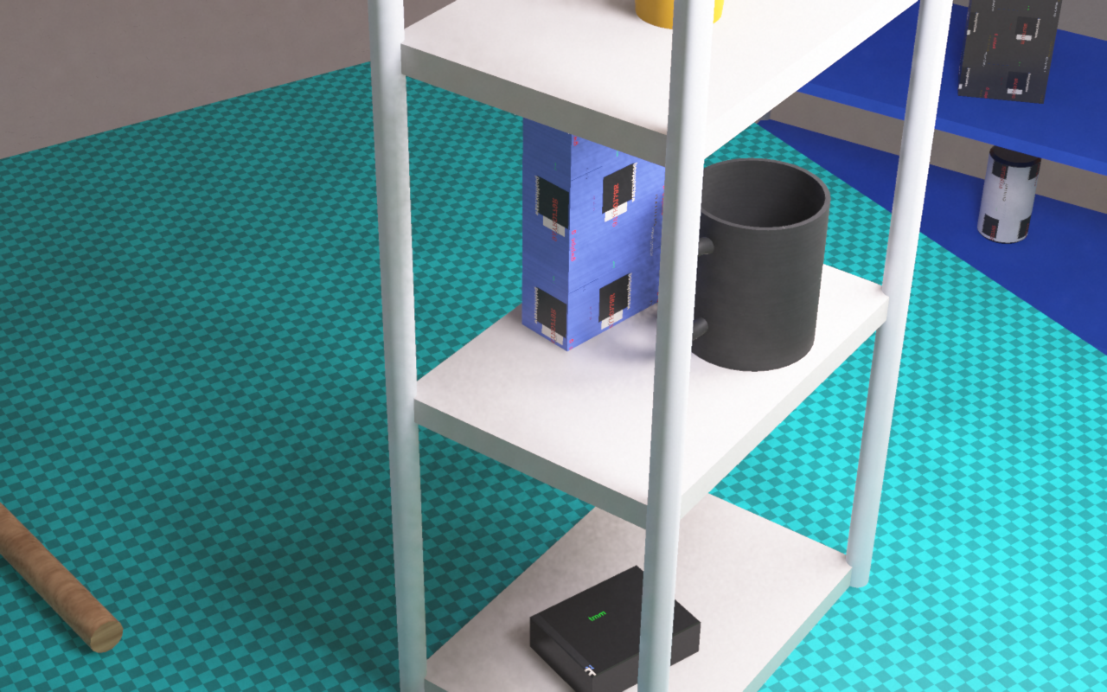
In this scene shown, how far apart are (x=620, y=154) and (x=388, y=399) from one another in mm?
196

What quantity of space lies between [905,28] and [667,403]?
62.87 inches

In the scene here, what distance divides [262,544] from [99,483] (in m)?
0.15

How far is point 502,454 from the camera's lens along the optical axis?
1079 mm

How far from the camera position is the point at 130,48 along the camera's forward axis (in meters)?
3.50

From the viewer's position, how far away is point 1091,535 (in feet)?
4.55

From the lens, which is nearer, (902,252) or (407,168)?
(407,168)

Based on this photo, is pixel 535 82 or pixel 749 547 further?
pixel 749 547

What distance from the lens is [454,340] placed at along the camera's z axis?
1.58m

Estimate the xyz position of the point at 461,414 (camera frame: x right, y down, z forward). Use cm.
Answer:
(-5.3, 4.0, 109.1)

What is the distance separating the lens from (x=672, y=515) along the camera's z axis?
101.2cm

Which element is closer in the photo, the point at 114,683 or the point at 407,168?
the point at 407,168

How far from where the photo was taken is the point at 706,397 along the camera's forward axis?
3.633 feet

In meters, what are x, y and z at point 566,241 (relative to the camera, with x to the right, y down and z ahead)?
(0.007, -0.061, 1.100)

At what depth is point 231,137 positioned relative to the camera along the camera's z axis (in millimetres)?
1862

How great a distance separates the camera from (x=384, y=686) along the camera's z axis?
4.106ft

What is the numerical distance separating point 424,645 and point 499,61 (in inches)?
16.95

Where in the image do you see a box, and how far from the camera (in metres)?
(604,634), 1.229 metres
